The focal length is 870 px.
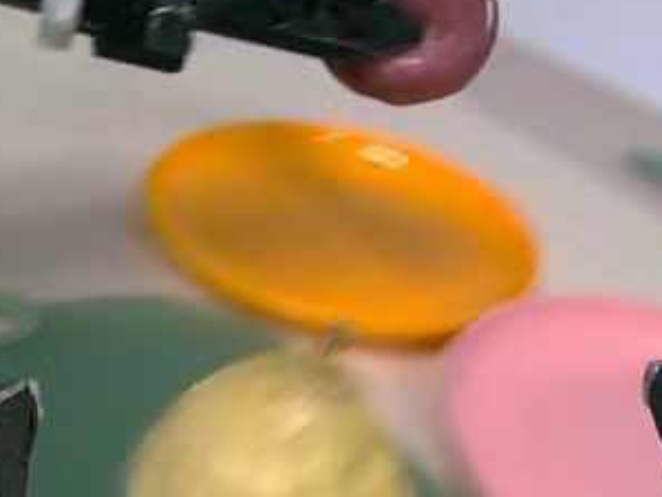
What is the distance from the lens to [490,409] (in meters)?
0.343

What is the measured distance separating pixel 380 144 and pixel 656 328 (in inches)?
7.36

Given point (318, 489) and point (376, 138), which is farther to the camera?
point (376, 138)

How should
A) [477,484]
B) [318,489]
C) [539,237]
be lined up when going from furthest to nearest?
[539,237]
[477,484]
[318,489]

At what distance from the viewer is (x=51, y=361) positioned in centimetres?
31.7

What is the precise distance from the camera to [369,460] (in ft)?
0.686

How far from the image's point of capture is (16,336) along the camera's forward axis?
1.068 feet

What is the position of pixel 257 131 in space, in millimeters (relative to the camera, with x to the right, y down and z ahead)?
(-43, -66, 509)

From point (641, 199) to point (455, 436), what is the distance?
32.9cm

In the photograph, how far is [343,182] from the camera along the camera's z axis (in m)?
0.505

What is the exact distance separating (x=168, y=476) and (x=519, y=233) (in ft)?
0.977

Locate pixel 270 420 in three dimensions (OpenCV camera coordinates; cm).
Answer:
(-1.4, 4.1, 20.2)

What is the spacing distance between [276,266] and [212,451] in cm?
21.8

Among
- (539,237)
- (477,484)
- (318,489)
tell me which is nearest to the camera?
(318,489)

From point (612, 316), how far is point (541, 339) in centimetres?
4.0

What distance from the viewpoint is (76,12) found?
25.8 cm

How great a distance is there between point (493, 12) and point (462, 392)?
140mm

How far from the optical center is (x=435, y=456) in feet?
1.039

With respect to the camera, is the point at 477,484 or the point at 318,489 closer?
the point at 318,489

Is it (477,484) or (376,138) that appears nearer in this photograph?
(477,484)

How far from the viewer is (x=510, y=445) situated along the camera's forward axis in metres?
0.328

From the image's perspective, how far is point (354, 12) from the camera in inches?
11.35

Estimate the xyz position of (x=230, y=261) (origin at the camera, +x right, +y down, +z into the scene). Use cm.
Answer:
(-4.7, 0.7, 40.7)
